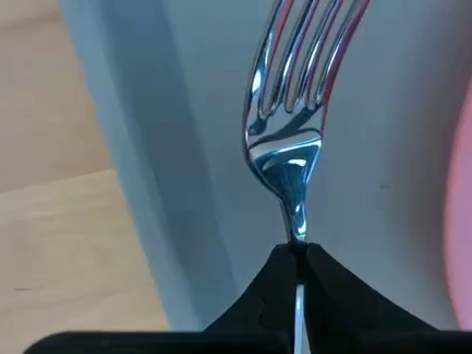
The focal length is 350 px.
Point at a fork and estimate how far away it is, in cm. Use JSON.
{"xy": [283, 119], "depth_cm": 10.3}
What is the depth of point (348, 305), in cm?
6.7
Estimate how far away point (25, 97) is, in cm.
11.0
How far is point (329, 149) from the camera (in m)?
0.117
